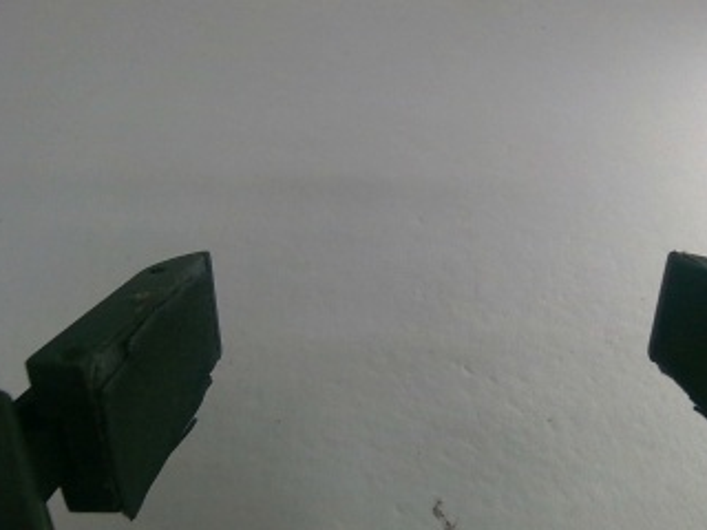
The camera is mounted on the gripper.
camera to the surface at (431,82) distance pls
I'd estimate 19cm.

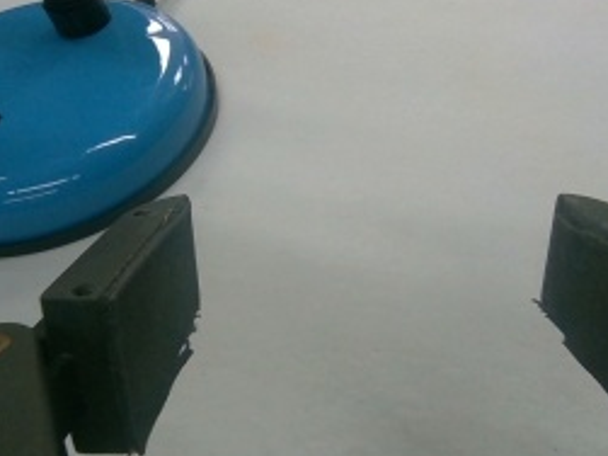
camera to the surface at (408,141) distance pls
I'd estimate 21cm.

